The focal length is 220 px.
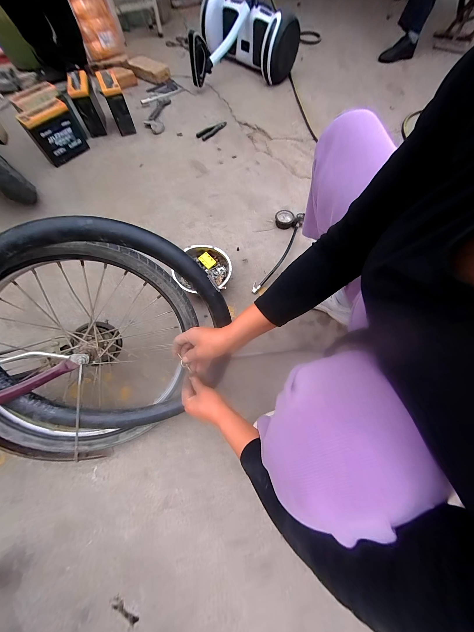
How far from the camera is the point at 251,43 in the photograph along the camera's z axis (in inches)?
49.59

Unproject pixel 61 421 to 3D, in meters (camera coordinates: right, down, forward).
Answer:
(-0.372, 0.224, 0.464)

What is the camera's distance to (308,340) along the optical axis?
0.67 metres

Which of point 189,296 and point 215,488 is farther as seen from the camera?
point 189,296

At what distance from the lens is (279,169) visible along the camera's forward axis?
1005mm

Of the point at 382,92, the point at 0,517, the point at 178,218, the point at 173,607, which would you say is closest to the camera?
the point at 173,607

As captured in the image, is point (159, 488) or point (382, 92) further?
point (382, 92)

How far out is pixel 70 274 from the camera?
0.75 m

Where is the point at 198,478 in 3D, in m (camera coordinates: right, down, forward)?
(-0.097, 0.405, 0.546)

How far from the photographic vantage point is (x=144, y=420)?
0.50m

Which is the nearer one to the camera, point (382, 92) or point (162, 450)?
point (162, 450)

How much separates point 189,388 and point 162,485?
0.883 ft

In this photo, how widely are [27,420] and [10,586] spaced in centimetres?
35.1

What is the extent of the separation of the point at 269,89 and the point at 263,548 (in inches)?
78.69

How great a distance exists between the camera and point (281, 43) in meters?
1.15

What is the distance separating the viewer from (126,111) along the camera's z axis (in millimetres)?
987

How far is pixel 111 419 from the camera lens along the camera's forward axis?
489 millimetres

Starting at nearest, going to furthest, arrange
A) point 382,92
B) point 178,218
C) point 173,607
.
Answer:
point 173,607 < point 178,218 < point 382,92

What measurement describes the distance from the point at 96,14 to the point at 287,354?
1.98 meters

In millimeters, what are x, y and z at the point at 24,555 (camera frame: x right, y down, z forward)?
(-467, 527, 482)

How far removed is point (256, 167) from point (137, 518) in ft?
4.21

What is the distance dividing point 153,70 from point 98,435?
1.80m

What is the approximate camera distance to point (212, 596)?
0.47 meters
